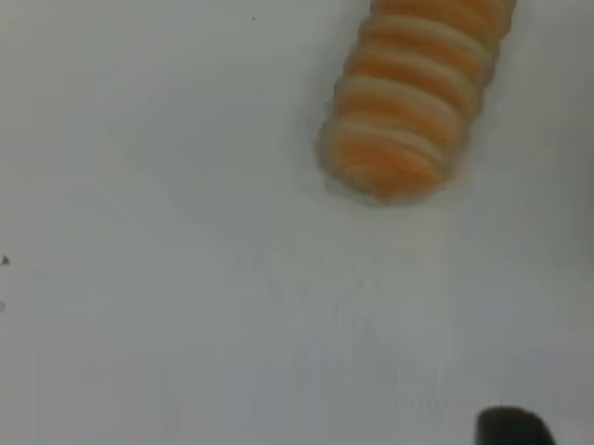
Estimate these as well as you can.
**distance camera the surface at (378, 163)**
About 488mm

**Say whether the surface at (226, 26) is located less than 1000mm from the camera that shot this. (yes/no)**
Yes

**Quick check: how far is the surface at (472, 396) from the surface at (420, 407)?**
About 23mm

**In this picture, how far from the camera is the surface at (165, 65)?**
About 533mm

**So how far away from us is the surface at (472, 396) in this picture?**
About 485mm

